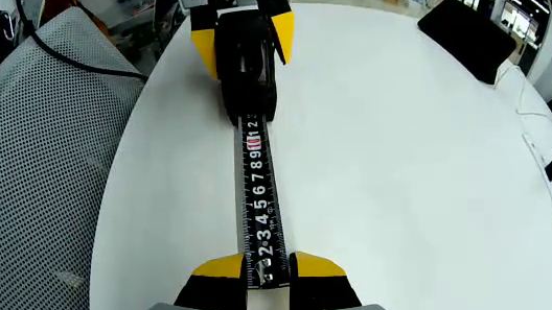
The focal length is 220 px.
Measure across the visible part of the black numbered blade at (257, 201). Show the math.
Actual span ≈ 2.3 cm
Edges: (241, 203), (278, 199)
Span in pixels = sqrt((278 - 241)^2 + (203 - 199)^2) = 37 px
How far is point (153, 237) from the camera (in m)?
0.133
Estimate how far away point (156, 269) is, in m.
0.118
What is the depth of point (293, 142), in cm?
18.1
